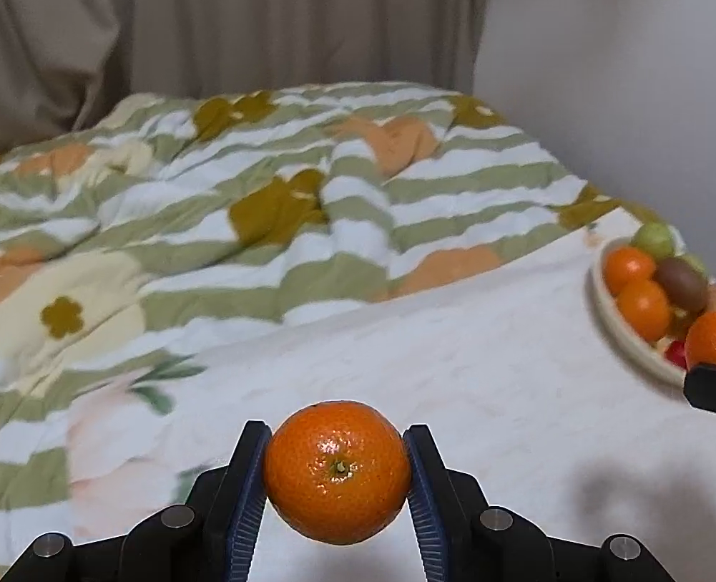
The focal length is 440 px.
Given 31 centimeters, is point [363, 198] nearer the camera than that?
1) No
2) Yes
1
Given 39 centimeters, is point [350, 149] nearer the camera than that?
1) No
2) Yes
1
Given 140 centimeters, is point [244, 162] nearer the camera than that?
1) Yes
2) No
1
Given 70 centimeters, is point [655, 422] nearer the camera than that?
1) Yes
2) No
1
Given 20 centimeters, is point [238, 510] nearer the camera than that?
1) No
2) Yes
2
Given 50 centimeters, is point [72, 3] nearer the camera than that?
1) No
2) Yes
1
